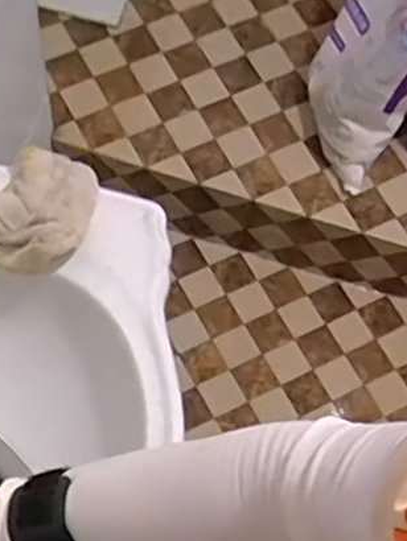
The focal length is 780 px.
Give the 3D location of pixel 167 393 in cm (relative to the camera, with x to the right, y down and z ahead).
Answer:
(-3.2, 10.9, 68.0)

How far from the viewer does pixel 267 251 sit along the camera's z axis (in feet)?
5.176

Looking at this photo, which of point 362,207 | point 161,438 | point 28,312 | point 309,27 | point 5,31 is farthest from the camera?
point 309,27

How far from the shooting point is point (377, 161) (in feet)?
4.802

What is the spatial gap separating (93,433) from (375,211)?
2.682ft

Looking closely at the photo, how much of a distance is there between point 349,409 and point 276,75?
65.5 centimetres

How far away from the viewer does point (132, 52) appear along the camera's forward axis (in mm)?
1633

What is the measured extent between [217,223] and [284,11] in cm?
43.7

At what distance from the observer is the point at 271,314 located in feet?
4.986

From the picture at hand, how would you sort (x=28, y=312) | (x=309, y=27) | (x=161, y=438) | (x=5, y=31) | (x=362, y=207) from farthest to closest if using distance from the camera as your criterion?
(x=309, y=27)
(x=362, y=207)
(x=5, y=31)
(x=28, y=312)
(x=161, y=438)

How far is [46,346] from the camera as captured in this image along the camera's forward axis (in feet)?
2.483

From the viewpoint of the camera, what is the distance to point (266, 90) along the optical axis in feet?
5.057

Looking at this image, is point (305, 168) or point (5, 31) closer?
point (5, 31)

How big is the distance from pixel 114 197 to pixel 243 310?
78.3cm

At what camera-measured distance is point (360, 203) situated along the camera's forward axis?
4.674ft

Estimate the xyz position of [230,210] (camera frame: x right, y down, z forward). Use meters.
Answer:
(0.049, -0.108, 1.498)

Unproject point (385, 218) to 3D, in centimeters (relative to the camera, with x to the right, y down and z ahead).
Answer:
(31.6, -8.6, 140.8)

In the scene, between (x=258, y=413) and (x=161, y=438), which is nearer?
(x=161, y=438)

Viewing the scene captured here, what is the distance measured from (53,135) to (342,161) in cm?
52.4

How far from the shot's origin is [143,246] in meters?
0.754

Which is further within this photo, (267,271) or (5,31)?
(267,271)

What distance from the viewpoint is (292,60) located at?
156.4 centimetres
